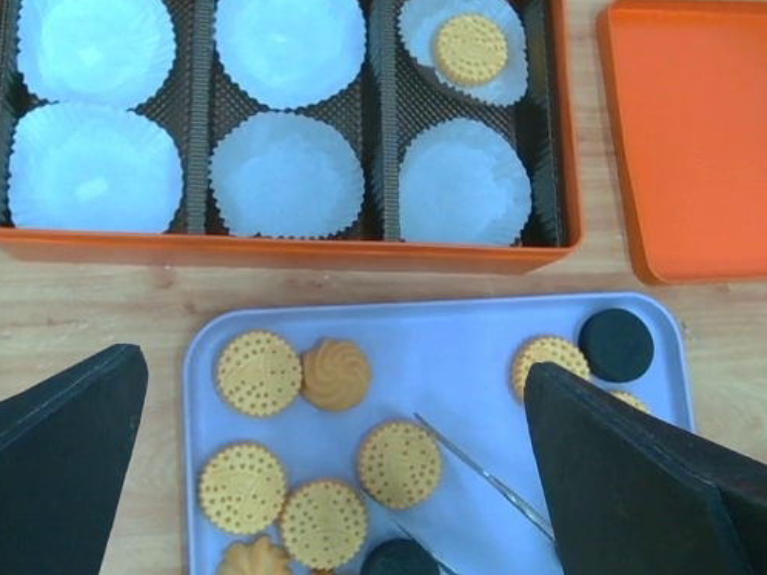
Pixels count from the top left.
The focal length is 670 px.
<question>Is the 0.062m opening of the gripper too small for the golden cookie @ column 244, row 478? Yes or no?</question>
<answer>no</answer>
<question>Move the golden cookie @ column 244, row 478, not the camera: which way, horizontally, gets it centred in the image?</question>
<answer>right</answer>
